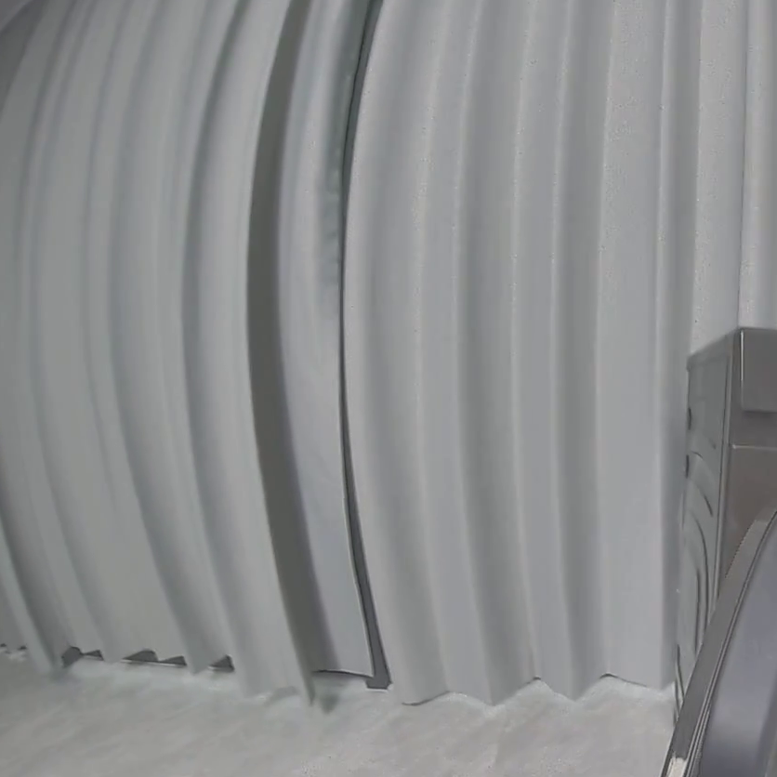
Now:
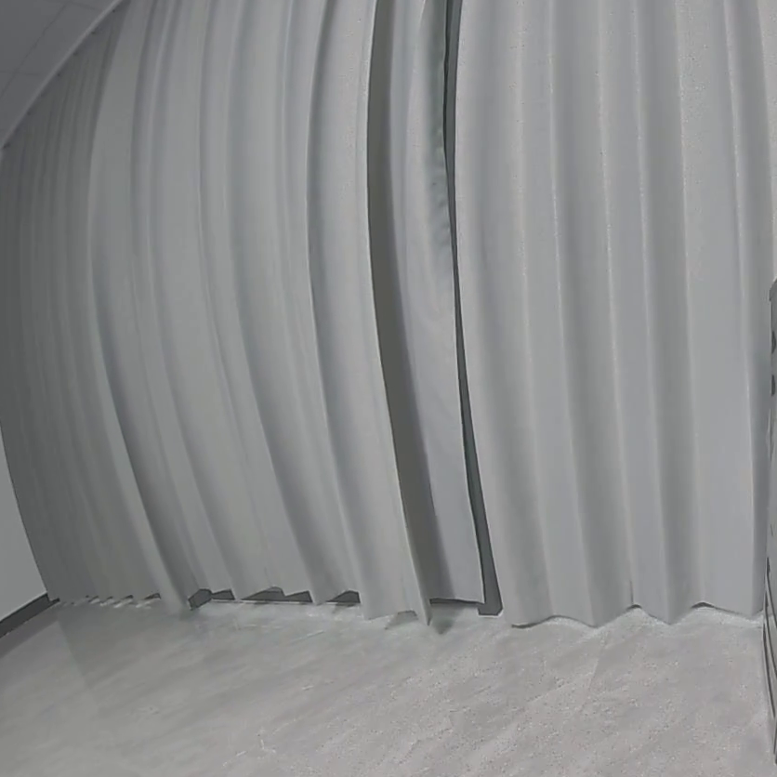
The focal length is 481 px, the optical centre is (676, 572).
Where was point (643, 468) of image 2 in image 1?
[544, 539]
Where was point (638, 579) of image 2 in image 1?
[539, 650]
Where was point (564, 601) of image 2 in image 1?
[459, 677]
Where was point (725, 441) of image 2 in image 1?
[633, 511]
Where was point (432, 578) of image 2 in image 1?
[314, 648]
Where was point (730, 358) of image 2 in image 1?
[641, 423]
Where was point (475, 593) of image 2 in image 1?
[362, 665]
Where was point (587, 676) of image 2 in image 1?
[487, 766]
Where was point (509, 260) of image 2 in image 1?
[402, 301]
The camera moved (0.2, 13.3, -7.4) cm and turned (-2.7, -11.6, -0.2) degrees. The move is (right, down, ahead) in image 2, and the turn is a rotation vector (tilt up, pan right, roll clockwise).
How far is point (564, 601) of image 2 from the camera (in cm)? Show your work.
Same point in image 1: (459, 677)
Lens distortion: too large to triangulate
Depth by eye ≈ 136.8 cm
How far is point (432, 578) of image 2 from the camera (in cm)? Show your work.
Same point in image 1: (314, 648)
Lens distortion: too large to triangulate
Depth by eye ≈ 137.3 cm
